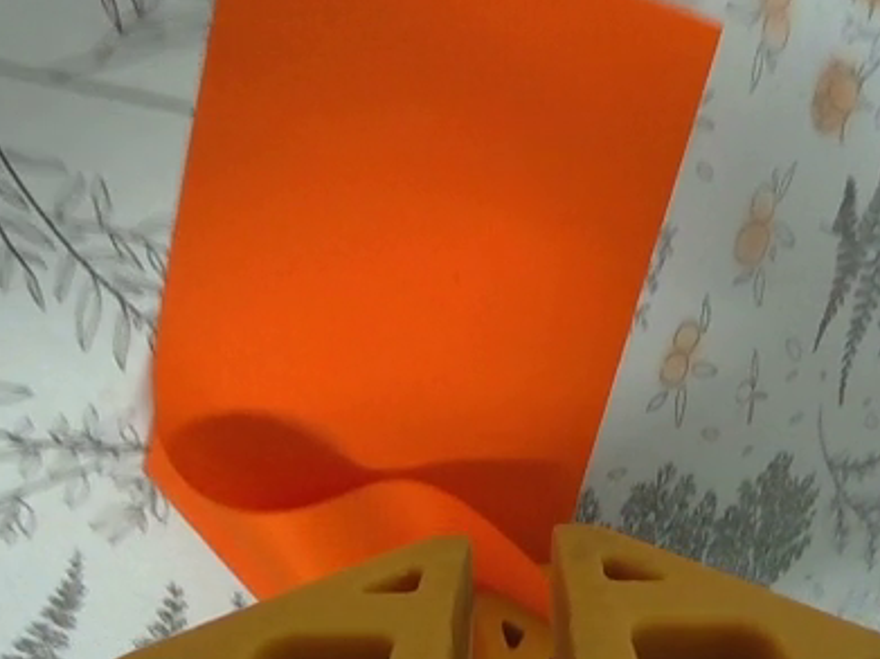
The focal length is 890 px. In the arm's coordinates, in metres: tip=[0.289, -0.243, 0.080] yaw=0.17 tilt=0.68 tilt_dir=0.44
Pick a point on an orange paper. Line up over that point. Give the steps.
Orange paper: at (442, 124)
Spot straight below the gripper: (256, 368)
Gap right in the picture ~ 0.038 m
Gap up in the picture ~ 0.036 m
Picture right, in the arm's axes = (cos(yaw), sin(yaw)) = (cos(0.17), sin(0.17)) = (0.986, 0.169)
Picture up, in the arm's axes = (-sin(yaw), cos(yaw)) = (-0.169, 0.986)
Move = gap right * picture right + gap up * picture up = 0.038 * (0.986, 0.169) + 0.036 * (-0.169, 0.986) = (0.031, 0.042) m
Goal = tip + move = (0.289, -0.243) + (0.031, 0.042) = (0.320, -0.201) m
Distance to move = sqrt(0.031**2 + 0.042**2) = 0.052 m
Lined up already (within 0.02 m)? 0.052 >= 0.02, so no
